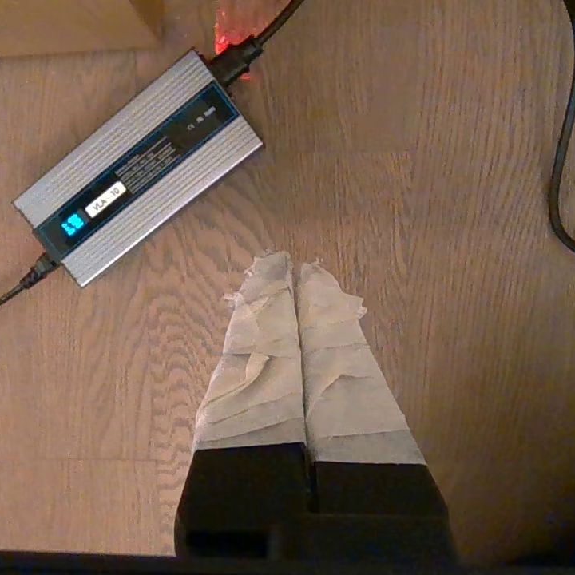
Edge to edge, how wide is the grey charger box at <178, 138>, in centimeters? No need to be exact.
approx. 10 cm
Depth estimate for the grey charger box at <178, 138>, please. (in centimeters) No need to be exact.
approx. 45 cm
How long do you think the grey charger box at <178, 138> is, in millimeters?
approx. 208 mm
